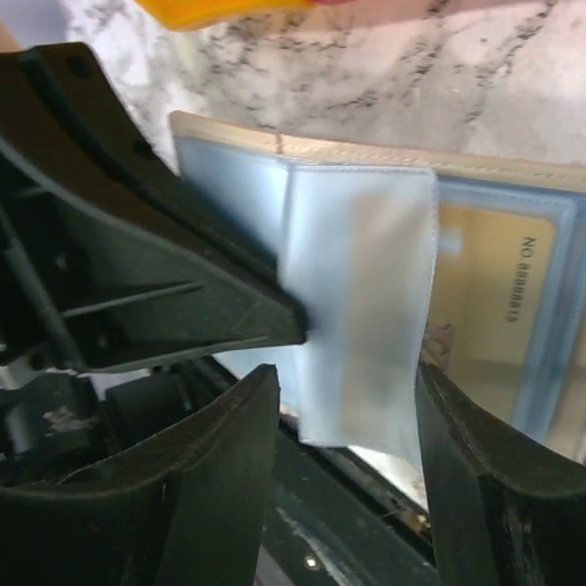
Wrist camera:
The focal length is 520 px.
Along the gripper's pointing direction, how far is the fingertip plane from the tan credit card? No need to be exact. Ignoring sideways offset, the tan credit card is ahead of the fingertips along the gripper's pointing direction by 33 mm.
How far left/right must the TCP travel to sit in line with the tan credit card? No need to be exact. The sideways correction needed to align the end effector with the tan credit card is 45 mm to the right.
